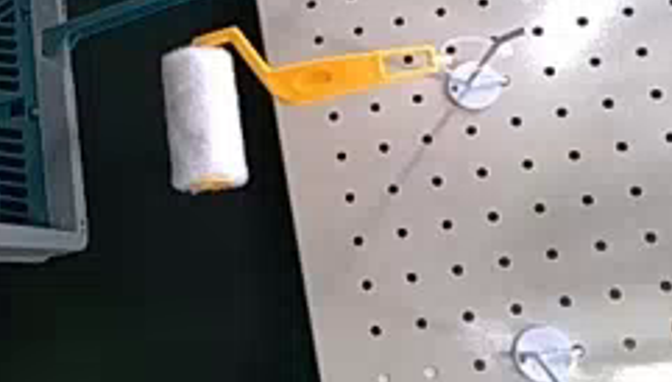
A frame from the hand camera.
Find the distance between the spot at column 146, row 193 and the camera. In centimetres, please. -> 43.7 centimetres.
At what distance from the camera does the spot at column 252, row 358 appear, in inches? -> 16.4 inches.
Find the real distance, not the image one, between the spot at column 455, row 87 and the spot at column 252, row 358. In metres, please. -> 0.230 metres.
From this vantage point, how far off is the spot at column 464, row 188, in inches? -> 16.1 inches.
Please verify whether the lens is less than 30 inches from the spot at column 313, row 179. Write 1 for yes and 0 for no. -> 1
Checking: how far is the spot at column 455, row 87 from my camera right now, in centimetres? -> 41.7 centimetres.
